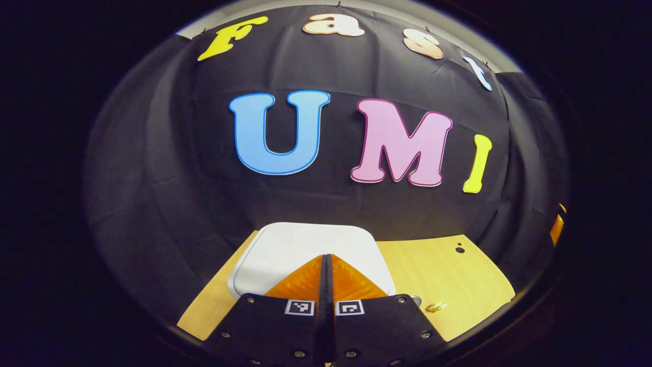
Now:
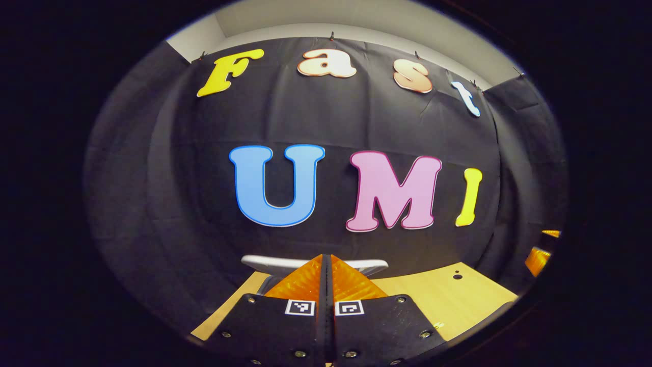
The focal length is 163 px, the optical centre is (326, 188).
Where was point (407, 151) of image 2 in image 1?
[417, 105]
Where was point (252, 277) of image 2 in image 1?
[251, 237]
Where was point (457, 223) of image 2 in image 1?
[465, 188]
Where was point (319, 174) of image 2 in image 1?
[323, 120]
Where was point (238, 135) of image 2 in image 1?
[239, 86]
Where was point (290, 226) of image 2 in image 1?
[290, 174]
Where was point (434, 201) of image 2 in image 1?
[443, 159]
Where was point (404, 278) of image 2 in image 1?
[408, 243]
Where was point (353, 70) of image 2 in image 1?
[361, 31]
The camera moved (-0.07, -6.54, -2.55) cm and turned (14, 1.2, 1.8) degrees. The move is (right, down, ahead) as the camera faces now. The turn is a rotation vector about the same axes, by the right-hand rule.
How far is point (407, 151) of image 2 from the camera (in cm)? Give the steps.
In image 1: (417, 105)
Lens distortion: too large to triangulate
Depth by eye ~ 51.9 cm
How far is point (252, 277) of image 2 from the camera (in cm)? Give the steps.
In image 1: (251, 237)
Lens distortion: too large to triangulate
Depth by eye ~ 57.9 cm
